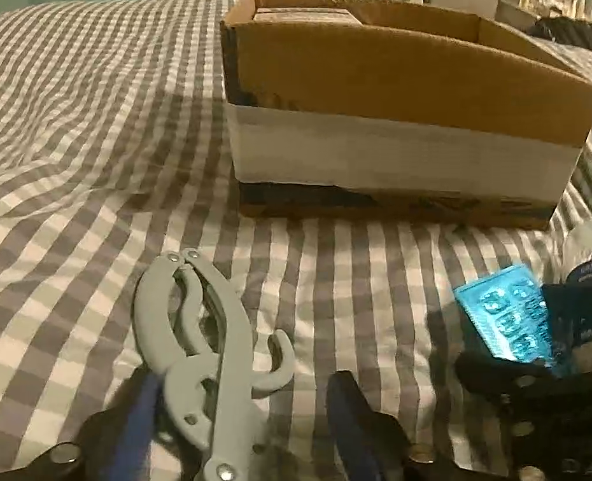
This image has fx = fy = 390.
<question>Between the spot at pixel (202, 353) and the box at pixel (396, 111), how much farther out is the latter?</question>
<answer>4.5 cm</answer>
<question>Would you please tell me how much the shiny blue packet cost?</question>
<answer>I'm sorry, but the photo doesn't show what the packet cost.</answer>
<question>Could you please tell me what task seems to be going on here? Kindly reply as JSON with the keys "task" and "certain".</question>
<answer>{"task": "possibly picking up one of the items lying on the checked cloth", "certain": false}</answer>
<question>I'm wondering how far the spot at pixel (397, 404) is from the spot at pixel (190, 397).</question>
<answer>8.7 cm</answer>
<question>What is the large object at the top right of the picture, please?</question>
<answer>An open cardboard box</answer>
